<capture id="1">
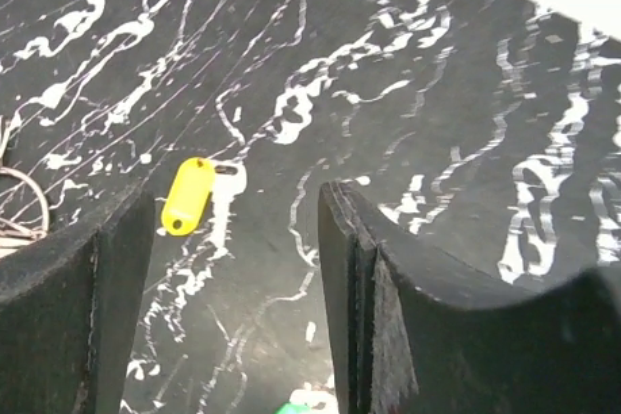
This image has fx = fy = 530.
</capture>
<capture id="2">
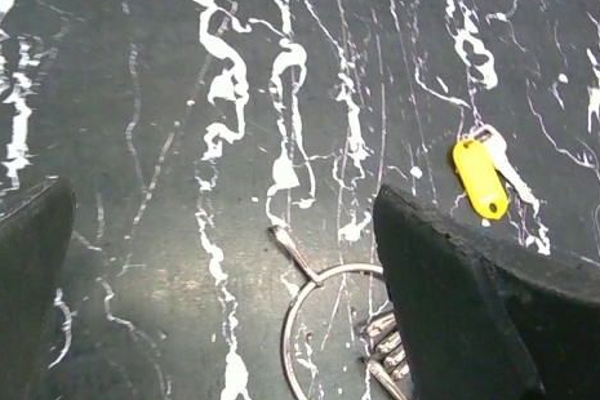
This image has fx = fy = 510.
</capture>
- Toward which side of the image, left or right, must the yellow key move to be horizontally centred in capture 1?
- right
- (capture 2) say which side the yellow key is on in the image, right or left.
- right
